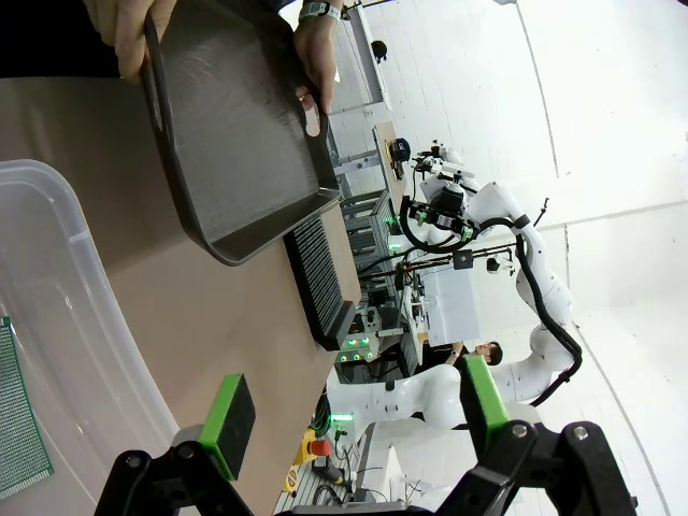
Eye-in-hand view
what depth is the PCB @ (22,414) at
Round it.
approximately 8 inches
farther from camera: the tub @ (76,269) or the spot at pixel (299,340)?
the spot at pixel (299,340)
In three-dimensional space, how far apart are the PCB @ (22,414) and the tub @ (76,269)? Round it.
approximately 5 inches
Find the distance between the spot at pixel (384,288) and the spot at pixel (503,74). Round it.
approximately 108 inches
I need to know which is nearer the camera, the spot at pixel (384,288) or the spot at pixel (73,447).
the spot at pixel (73,447)
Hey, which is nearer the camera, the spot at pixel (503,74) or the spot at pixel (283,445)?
the spot at pixel (283,445)
